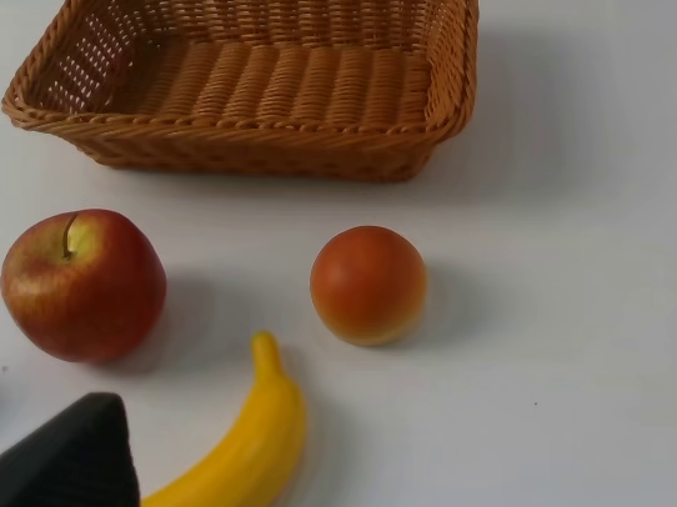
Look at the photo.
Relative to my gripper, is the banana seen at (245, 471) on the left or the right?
left

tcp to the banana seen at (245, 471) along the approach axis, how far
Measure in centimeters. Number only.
18.0

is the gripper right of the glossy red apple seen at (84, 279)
Yes

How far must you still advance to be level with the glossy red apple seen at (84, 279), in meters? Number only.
0.246

